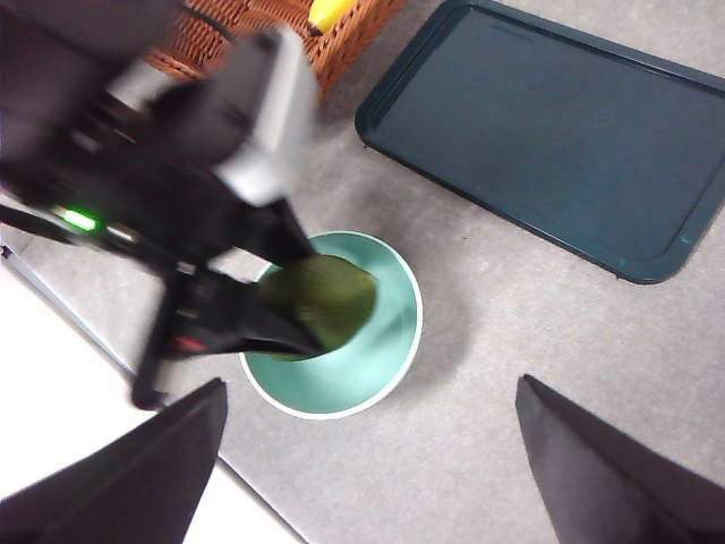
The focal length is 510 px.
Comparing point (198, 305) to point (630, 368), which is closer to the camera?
point (198, 305)

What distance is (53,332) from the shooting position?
0.433 m

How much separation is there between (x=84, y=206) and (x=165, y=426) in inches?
4.23

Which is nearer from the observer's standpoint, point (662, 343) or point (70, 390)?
point (662, 343)

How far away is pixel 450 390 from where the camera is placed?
1.102 ft

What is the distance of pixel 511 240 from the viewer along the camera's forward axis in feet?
1.192

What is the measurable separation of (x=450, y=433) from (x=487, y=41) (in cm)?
31.5

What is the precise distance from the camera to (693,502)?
0.071m

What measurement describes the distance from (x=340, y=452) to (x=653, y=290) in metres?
0.228

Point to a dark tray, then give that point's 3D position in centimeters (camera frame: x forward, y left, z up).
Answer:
(544, 126), at (38.6, -13.0, 10.9)

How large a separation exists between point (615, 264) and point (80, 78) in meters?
0.309

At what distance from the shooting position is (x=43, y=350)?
1.404 feet

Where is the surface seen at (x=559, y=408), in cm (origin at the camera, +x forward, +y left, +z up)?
(10.2, -3.7, -2.7)

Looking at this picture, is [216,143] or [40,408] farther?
[40,408]

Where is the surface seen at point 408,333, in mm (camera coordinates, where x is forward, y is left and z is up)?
(334, -24, -42)

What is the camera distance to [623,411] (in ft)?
1.005

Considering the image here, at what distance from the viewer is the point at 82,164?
16.3 centimetres

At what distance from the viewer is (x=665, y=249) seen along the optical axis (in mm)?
331
